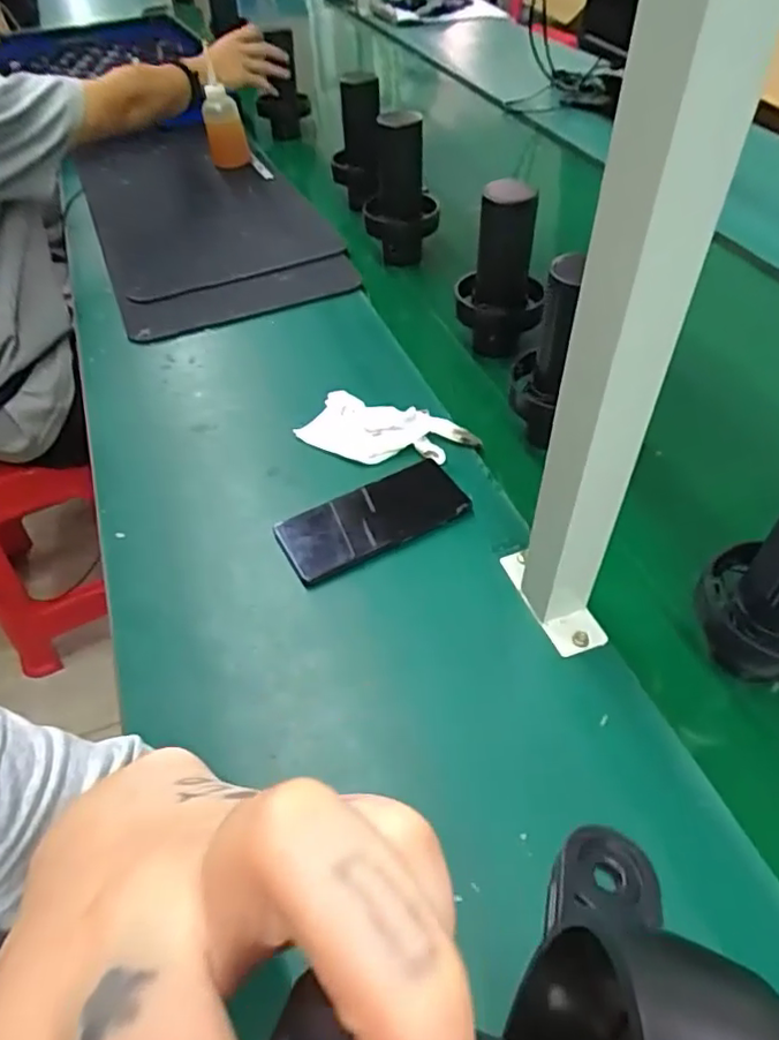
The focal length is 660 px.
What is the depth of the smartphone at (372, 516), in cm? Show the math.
Edges: (287, 559), (455, 483)
Real size across the line of sight ≈ 16.2 cm
Size in the image = √((455 − 287)² + (559 − 483)²) = 184 px
Depth = focal length × real size ÷ size in the image = 660 × 16.2 ÷ 184 = 58.1 cm
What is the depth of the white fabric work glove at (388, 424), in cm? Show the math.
Edges: (322, 409), (480, 447)
Real size across the line of sight ≈ 15.6 cm
Size in the image = √((480 − 322)² + (447 − 409)²) = 163 px
Depth = focal length × real size ÷ size in the image = 660 × 15.6 ÷ 163 = 63.2 cm
